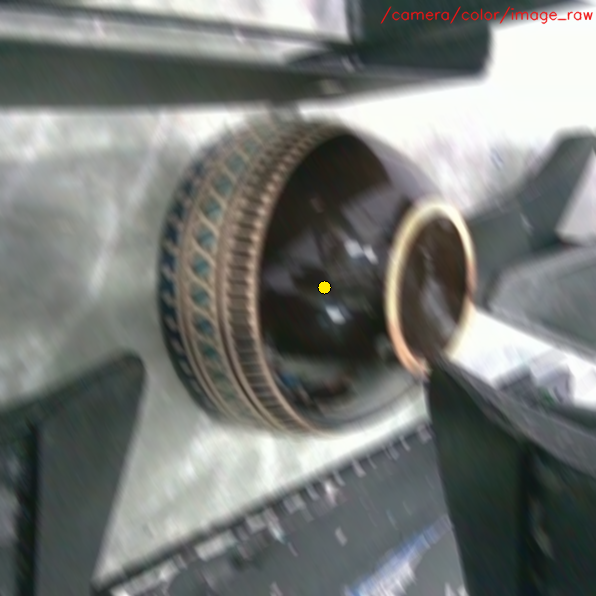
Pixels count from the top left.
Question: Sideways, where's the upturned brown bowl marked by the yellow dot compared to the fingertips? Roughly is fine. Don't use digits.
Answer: right: eleven millimetres

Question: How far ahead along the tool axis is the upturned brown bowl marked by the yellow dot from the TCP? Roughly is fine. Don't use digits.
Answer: nine millimetres

